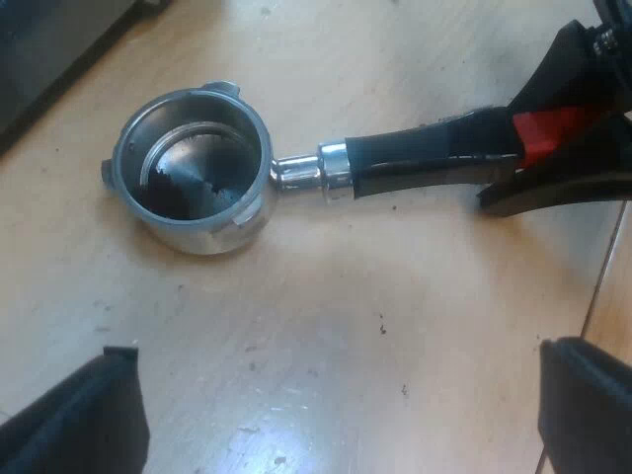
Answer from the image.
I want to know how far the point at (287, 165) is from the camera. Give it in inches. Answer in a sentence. The point at (287, 165) sits 10.2in from the camera.
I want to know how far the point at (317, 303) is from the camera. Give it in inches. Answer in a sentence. The point at (317, 303) sits 10.0in from the camera.
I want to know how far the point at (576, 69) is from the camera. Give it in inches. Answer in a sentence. The point at (576, 69) sits 9.1in from the camera.
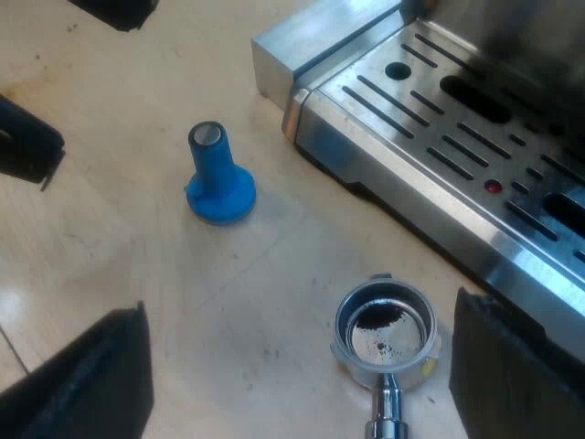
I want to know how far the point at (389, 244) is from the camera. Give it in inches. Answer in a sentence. The point at (389, 244) sits 15.7in from the camera.
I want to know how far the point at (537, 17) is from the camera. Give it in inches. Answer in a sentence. The point at (537, 17) sits 14.5in from the camera.
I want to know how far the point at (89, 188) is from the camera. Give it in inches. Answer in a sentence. The point at (89, 188) sits 17.1in from the camera.
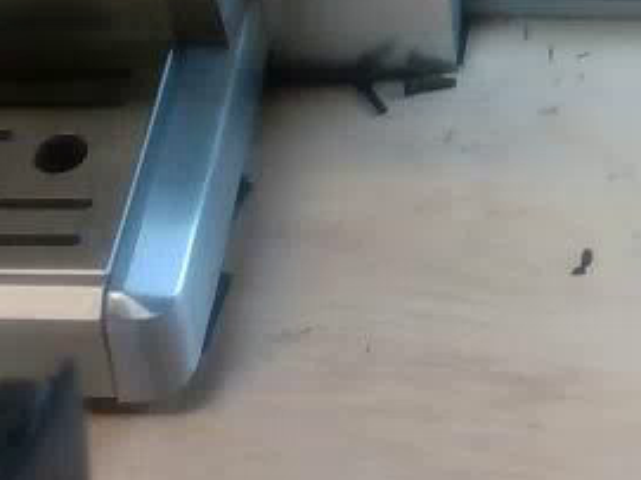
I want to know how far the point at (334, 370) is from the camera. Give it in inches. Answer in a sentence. The point at (334, 370) sits 20.5in from the camera.
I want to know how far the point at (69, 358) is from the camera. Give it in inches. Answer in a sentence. The point at (69, 358) sits 19.6in from the camera.
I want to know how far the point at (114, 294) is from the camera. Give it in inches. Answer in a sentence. The point at (114, 294) sits 19.0in from the camera.
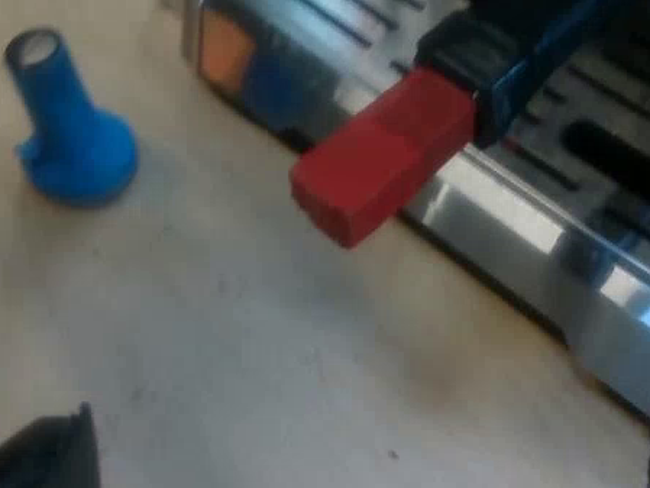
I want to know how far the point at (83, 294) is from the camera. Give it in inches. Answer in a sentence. The point at (83, 294) sits 15.2in from the camera.
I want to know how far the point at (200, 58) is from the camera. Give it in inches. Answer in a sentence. The point at (200, 58) sits 17.1in from the camera.
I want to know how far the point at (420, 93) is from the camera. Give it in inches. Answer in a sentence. The point at (420, 93) sits 8.8in from the camera.
